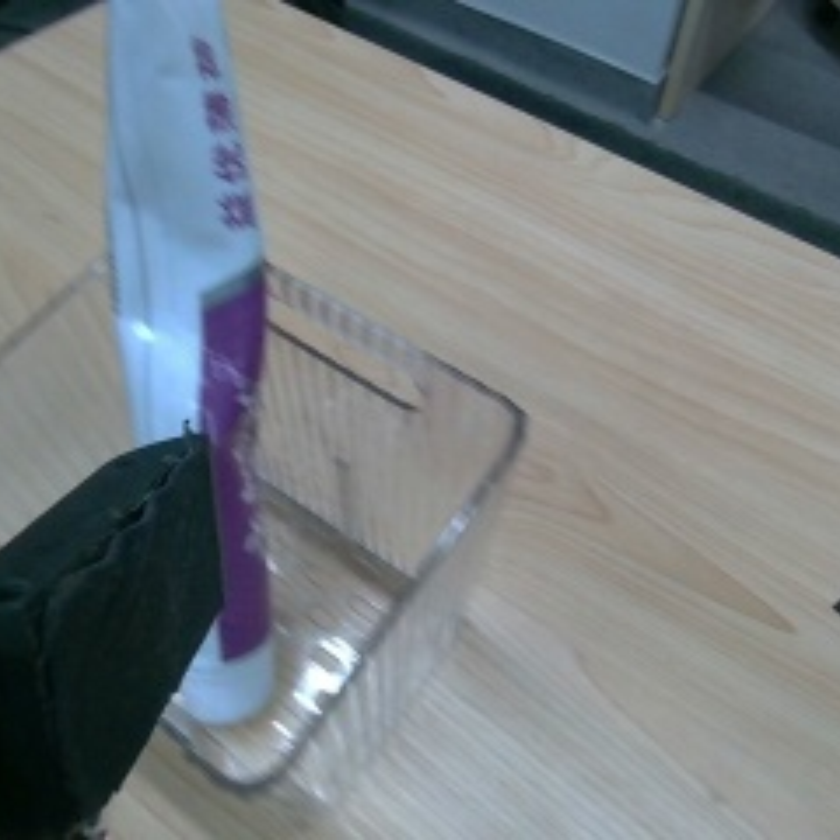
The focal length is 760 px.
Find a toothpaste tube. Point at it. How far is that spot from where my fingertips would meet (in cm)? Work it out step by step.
Where the fingertips would meet: at (534, 464), depth ≈ 11.2 cm
Toothpaste tube: at (183, 222), depth ≈ 16.3 cm
Forward = object depth - fingertip depth = 16.3 - 11.2 = 5.1 cm
Right of the fingertips ≈ -7.1 cm
Down from the fingertips ≈ -4.9 cm
Straight-line distance = sqrt(forward^2 + right^2 + down^2) = sqrt(5.1^2 + (-7.1)^2 + (-4.9)^2) = 10.0 cm
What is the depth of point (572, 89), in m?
1.430
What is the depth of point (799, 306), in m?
0.342
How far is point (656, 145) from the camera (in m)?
1.352
